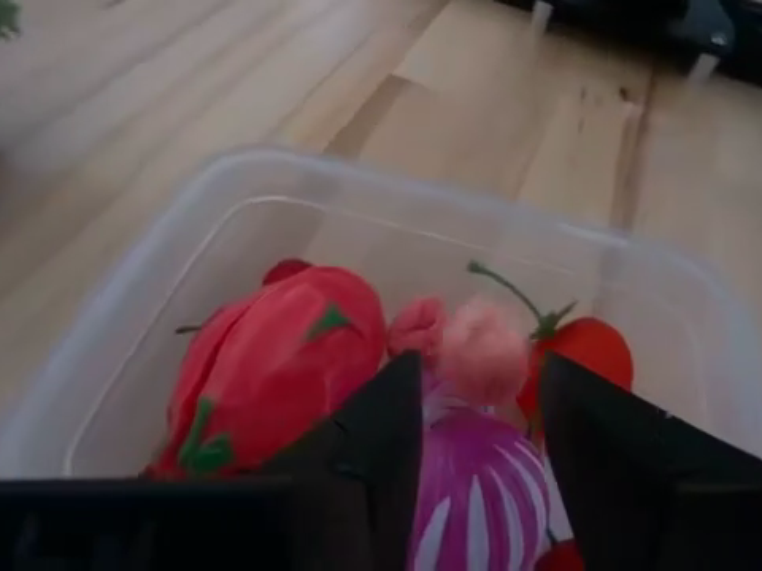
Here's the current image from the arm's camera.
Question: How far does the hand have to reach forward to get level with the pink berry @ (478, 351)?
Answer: The forward distance from the fingertips along the tool axis to the pink berry @ (478, 351) is 32 mm.

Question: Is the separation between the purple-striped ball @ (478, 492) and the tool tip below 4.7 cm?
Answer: Yep

